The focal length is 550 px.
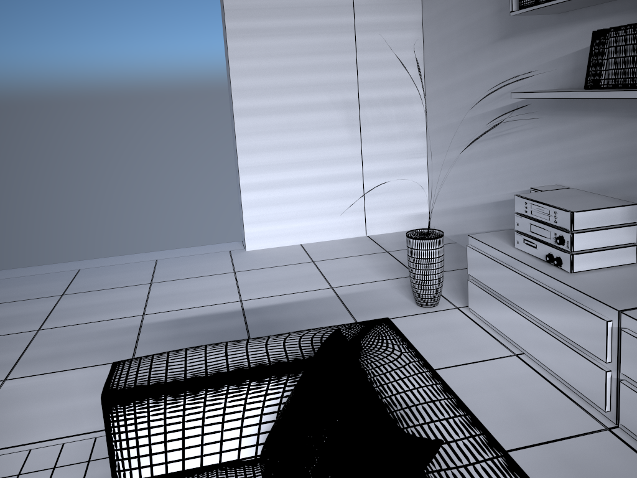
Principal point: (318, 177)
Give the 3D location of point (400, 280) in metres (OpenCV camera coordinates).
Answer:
(0.56, 0.69, 3.70)

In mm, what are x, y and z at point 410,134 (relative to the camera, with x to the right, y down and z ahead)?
(811, -385, 4812)

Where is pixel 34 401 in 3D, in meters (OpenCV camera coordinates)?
(-1.28, 1.01, 2.48)

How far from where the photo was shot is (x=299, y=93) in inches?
179

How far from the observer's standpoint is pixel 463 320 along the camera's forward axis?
3021mm

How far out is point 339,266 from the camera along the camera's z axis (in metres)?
4.09

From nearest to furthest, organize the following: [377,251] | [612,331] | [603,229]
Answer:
[612,331]
[603,229]
[377,251]

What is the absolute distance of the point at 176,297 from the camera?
3671 millimetres

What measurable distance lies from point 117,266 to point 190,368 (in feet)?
10.4

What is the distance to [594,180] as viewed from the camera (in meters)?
2.82

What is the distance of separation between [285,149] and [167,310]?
1705mm

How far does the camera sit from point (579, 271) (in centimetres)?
235

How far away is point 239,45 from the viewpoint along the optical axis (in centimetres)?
439

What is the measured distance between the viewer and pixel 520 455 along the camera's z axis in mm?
1914

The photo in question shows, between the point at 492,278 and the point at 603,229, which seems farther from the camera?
the point at 492,278

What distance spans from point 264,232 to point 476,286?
2142mm

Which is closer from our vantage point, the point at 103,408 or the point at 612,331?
the point at 103,408

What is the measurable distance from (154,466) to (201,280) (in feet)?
8.26

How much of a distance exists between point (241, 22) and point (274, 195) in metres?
1.43

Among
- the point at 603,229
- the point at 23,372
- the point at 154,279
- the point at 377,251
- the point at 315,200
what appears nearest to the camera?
the point at 603,229

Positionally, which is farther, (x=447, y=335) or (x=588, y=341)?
(x=447, y=335)

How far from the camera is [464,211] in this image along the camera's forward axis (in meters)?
4.27

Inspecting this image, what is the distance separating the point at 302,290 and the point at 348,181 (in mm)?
1373
